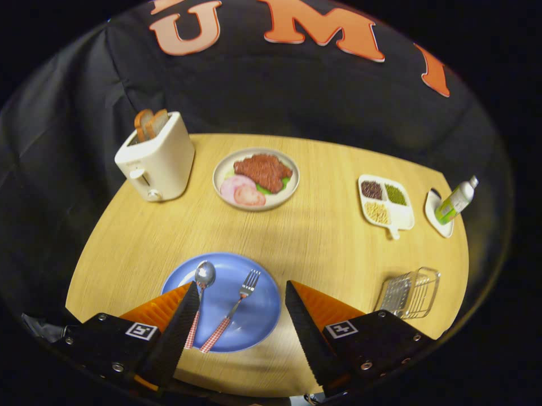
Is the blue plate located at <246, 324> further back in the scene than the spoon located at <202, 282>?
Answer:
nope
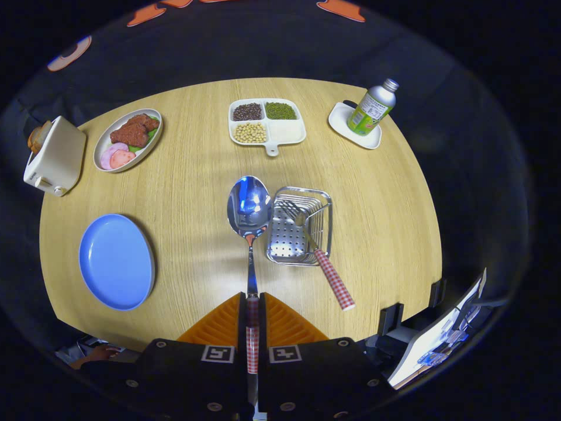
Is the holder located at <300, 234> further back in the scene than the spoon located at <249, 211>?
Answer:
yep
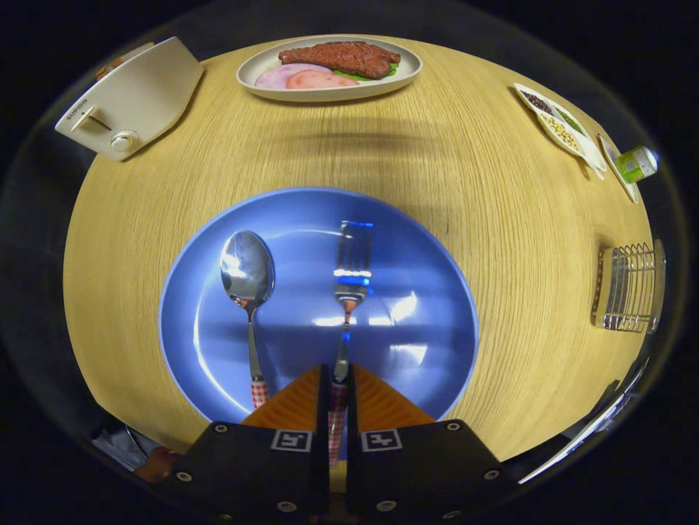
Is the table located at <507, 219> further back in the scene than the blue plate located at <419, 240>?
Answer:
yep
